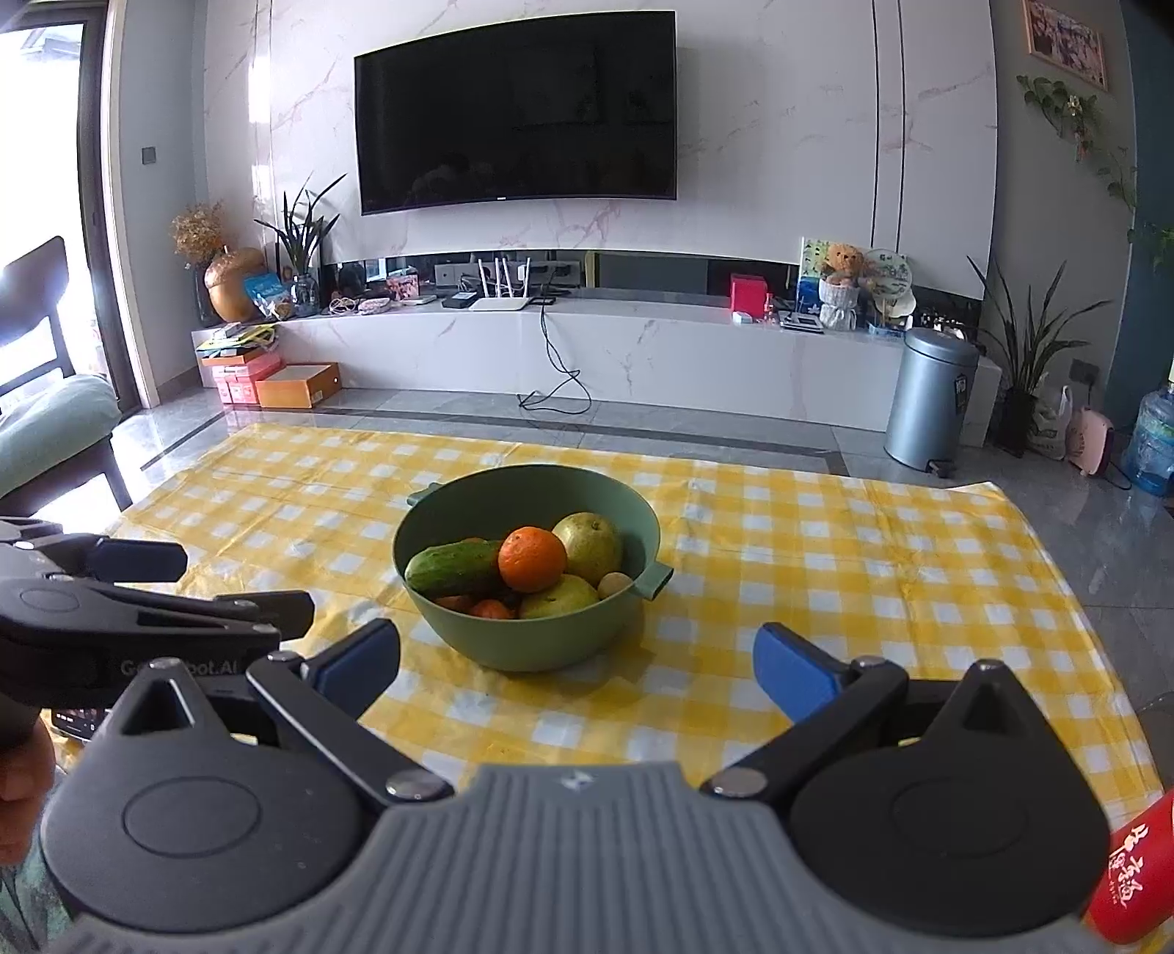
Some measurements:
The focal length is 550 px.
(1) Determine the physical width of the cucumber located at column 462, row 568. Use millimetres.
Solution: 34 millimetres
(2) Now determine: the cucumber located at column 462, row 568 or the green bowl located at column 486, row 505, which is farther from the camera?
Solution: the green bowl
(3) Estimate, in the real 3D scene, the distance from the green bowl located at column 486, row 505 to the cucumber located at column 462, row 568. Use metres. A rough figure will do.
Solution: 0.12 metres
